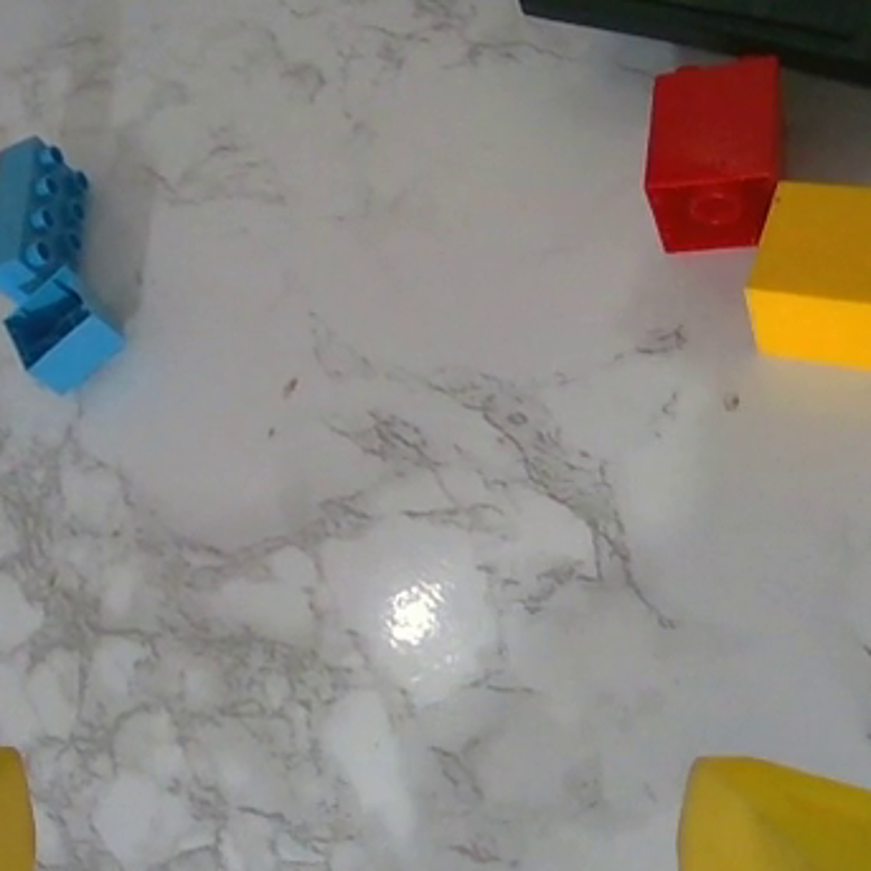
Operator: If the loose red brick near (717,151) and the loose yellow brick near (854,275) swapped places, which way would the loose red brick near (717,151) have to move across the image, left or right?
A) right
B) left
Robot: A
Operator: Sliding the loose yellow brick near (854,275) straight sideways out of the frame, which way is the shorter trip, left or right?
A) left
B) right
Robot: B
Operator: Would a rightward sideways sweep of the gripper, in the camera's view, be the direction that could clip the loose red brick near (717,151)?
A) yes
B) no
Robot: A
